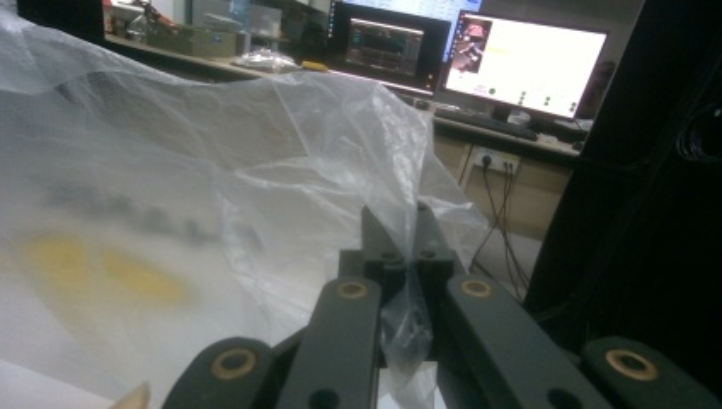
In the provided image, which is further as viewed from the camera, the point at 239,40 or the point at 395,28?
the point at 239,40

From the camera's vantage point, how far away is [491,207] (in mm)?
1632

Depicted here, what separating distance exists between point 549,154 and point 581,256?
14.96 inches

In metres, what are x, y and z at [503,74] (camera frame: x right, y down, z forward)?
(0.636, -0.583, 1.647)

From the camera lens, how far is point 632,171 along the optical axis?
1045 mm

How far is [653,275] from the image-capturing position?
1055 mm

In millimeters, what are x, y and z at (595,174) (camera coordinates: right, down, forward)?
(697, -90, 1094)

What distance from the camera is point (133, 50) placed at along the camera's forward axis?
1.20 metres

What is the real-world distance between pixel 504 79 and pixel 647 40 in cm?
69.9

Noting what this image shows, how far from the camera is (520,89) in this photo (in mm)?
1632

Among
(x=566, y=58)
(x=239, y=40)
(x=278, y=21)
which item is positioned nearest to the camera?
(x=566, y=58)

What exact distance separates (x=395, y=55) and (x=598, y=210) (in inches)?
46.61

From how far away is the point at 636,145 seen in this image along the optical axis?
105.4 centimetres

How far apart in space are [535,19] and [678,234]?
1025 mm

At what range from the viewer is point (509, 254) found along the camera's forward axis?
166.2 cm

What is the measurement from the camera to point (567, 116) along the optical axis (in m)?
1.57

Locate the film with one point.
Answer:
(171, 196)

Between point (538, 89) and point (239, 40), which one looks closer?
point (538, 89)
